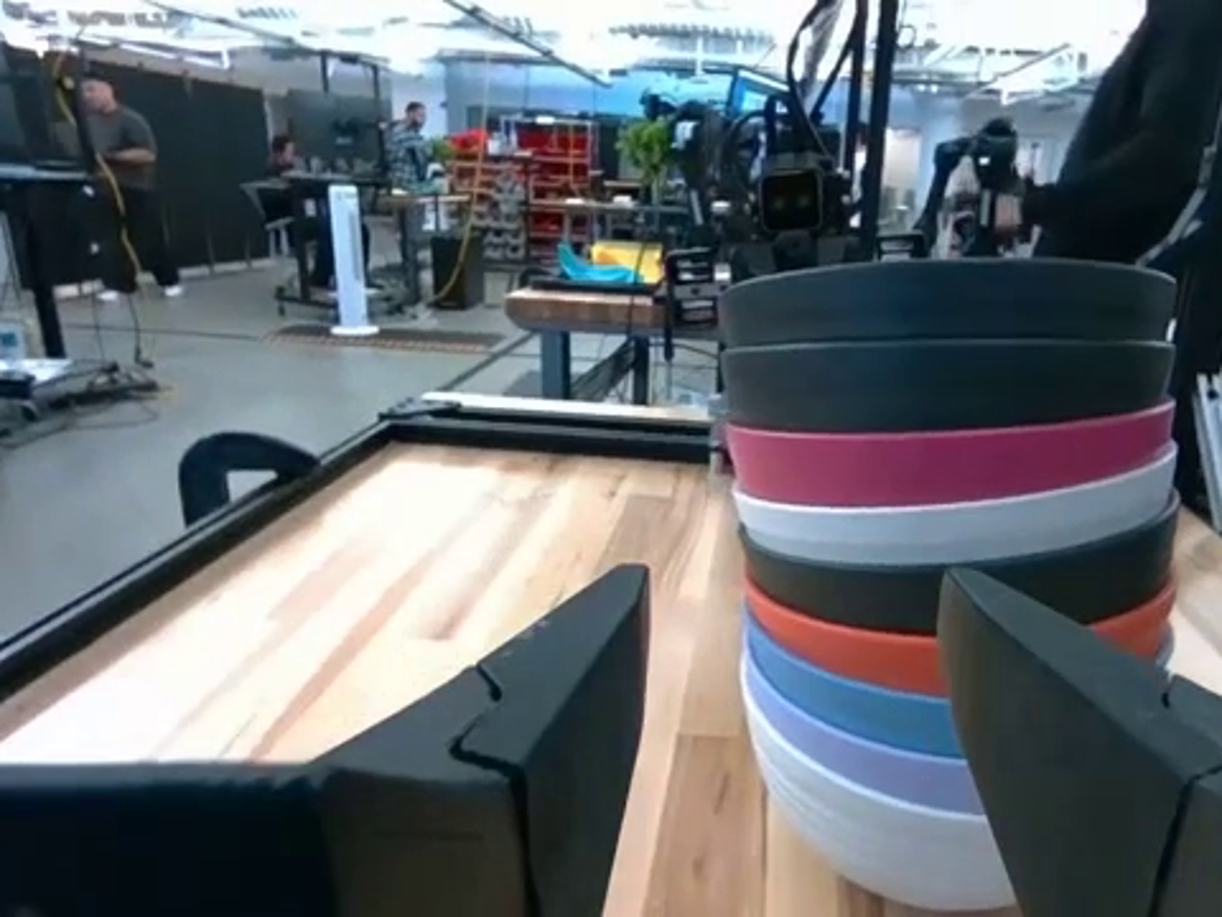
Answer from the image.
What's the grasp width for the black bowl seen at (889, 301)?
2.0 cm.
Okay, and how long is the black bowl seen at (889, 301)?
12.9 cm.
How far into the scene is the black bowl seen at (889, 301), counting from the camera?
21.8 cm.
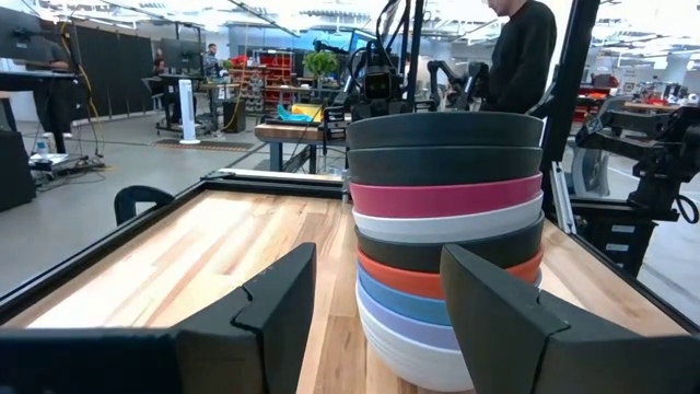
How far into the scene is the white bowl seen at (453, 229), counting from the camera?
21.7 cm.
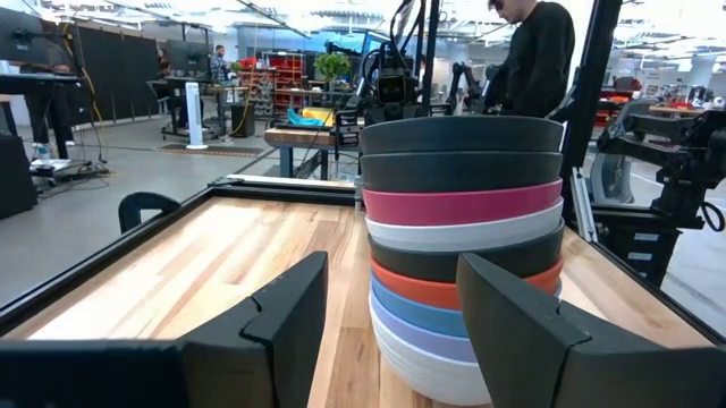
How far into the scene is the black bowl seen at (449, 134), counting from the camera?
21.5 cm.
